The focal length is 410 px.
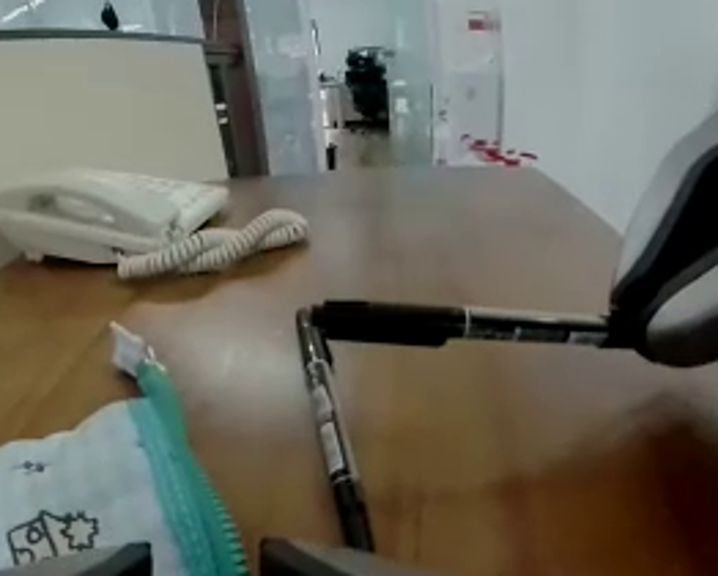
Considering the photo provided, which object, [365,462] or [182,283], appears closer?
[365,462]

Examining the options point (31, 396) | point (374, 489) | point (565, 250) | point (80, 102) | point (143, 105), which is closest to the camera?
point (374, 489)

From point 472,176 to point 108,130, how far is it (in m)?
0.525

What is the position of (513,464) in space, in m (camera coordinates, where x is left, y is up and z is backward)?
(-0.061, -0.063, -0.152)

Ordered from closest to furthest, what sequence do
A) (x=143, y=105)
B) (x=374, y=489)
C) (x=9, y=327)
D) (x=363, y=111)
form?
(x=374, y=489)
(x=9, y=327)
(x=143, y=105)
(x=363, y=111)

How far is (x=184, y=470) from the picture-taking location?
119 millimetres

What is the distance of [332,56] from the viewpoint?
11.318 feet

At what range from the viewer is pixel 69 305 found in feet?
0.841

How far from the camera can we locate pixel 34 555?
79mm

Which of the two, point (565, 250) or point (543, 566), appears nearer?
point (543, 566)

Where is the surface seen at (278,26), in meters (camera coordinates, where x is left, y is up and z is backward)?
(0.499, 2.048, -2.983)

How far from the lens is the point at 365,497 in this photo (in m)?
0.136

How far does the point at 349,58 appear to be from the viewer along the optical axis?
3472 mm

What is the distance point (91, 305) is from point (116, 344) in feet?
0.256

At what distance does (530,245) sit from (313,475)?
260 millimetres

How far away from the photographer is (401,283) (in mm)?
276

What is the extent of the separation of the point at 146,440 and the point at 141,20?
3993mm

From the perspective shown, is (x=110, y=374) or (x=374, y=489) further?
(x=110, y=374)

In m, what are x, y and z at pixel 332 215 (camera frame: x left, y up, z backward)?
(0.023, 0.070, -0.406)

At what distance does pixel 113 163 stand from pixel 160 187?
0.246 metres

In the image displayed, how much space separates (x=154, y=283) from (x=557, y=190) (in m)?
0.424

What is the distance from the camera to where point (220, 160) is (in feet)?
3.384

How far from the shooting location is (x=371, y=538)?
0.119 meters
